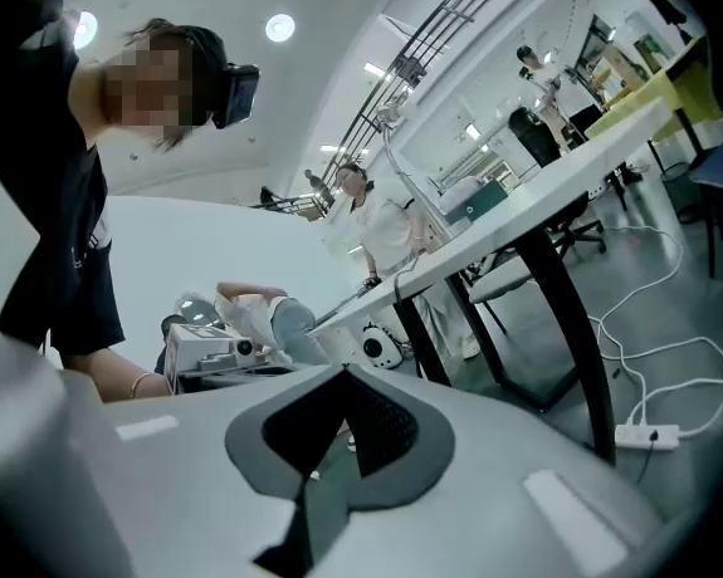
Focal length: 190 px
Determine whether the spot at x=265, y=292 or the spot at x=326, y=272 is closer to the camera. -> the spot at x=265, y=292
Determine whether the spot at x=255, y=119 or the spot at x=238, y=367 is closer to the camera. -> the spot at x=238, y=367
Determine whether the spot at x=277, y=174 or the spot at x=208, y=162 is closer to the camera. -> the spot at x=208, y=162
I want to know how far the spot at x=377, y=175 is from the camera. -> about 3.24 m
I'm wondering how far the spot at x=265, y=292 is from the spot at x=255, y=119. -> about 5.47 m
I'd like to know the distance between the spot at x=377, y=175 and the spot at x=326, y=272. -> about 2.26 m
